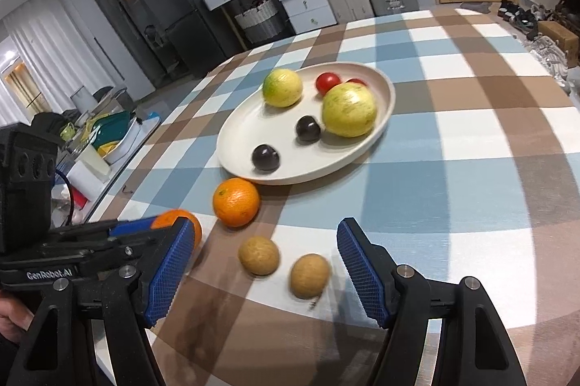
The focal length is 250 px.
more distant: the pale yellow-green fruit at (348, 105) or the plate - the plate
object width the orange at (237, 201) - 39 millimeters
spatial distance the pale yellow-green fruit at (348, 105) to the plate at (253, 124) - 149 millimeters
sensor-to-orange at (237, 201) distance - 194 millimeters
